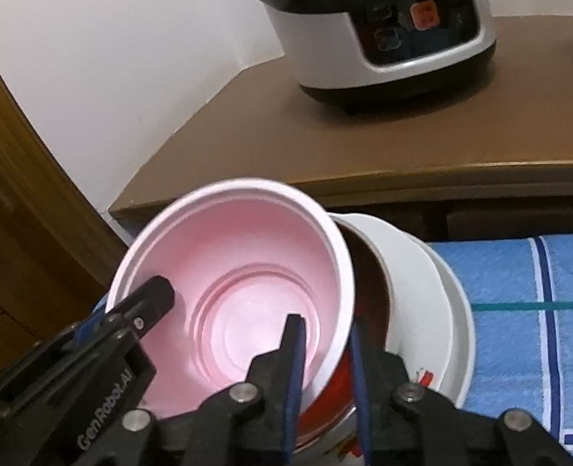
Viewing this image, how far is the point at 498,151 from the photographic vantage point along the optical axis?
19.9cm

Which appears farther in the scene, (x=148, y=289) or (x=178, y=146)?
(x=178, y=146)

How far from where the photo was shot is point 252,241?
0.561 feet

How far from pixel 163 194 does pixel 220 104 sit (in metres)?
0.23

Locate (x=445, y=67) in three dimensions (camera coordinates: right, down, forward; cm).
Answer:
(12.2, -13.1, 23.1)

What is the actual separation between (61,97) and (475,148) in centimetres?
43.8

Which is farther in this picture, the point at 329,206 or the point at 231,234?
the point at 329,206

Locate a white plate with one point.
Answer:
(460, 344)

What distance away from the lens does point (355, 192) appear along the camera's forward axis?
25.1cm

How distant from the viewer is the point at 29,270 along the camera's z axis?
1.529 ft

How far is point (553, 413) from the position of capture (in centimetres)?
11.8

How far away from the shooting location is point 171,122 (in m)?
0.50

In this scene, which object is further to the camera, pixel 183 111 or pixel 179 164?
pixel 183 111

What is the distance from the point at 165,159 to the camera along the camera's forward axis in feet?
1.43

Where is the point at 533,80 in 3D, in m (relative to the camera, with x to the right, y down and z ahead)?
(0.224, -0.144, 0.241)

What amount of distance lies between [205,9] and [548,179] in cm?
61.7

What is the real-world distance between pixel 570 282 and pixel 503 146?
10.1 centimetres

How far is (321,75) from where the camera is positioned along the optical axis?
0.28m
